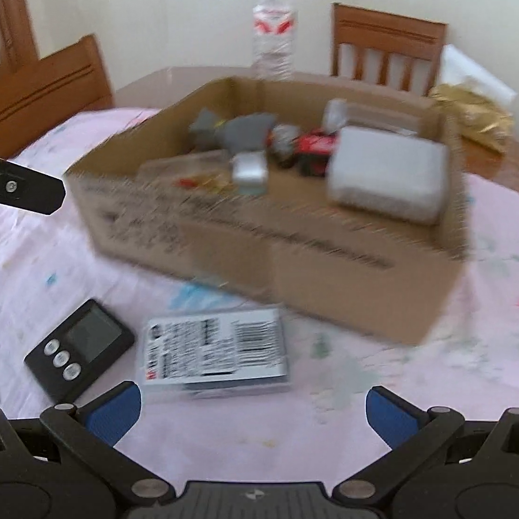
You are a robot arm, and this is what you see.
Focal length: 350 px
Which edge should a side-to-side scan start from, right or left, if the black digital timer located at <80, 343> is meant to come after the flat labelled package located at <216, 353>?
right
Which side of the frame, left or right, would you cut away to lose the flat labelled package located at <216, 353> while keeping the black digital timer located at <80, 343>?
right
